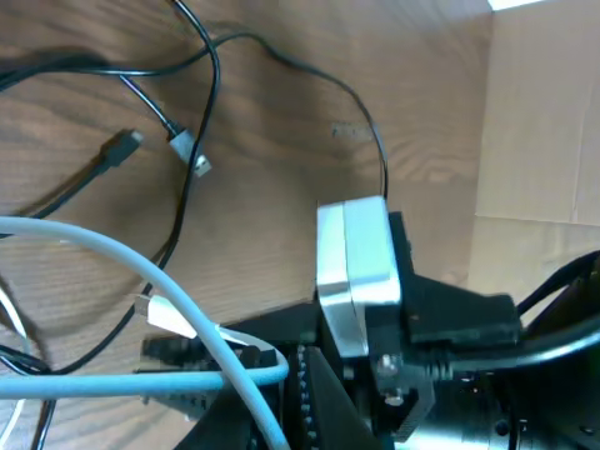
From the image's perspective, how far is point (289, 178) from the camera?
1.232 ft

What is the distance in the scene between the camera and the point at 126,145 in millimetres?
243

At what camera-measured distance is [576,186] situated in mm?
769

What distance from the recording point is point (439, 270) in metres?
0.743

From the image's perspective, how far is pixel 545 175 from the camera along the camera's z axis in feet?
2.615

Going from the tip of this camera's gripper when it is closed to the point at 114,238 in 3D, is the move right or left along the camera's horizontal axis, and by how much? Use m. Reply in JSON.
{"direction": "left", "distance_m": 0.110}

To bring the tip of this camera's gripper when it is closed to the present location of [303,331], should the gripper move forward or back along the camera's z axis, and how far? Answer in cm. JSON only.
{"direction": "forward", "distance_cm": 6.2}

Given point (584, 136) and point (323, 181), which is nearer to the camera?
point (323, 181)

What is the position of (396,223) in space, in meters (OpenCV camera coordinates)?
(0.029, -0.001, 0.124)

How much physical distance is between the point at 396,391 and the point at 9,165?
207mm

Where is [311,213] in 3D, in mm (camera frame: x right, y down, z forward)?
(12, -12, 409)

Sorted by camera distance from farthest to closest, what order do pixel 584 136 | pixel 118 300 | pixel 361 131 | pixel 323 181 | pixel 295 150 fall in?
pixel 584 136, pixel 361 131, pixel 323 181, pixel 295 150, pixel 118 300

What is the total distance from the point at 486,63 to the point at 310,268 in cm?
67.6

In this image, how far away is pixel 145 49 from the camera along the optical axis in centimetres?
24.9

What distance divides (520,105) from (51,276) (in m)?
0.867

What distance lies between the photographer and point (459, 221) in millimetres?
804

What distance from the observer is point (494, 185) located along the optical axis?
0.848 metres

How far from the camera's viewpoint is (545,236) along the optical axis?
31.57 inches

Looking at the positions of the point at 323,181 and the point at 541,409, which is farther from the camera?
the point at 323,181

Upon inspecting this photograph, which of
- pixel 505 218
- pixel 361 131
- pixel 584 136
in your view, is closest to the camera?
pixel 361 131

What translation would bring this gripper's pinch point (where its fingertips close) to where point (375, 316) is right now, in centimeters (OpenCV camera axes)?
(2.5, -0.9, 1.5)

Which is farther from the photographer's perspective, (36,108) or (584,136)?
(584,136)

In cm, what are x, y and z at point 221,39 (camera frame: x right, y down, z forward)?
(-5.7, -13.6, 29.5)

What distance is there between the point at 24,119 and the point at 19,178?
0.030 metres

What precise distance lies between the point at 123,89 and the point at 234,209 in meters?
0.122

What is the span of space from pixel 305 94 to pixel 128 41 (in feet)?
0.588

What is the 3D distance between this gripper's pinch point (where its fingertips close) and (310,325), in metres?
0.066
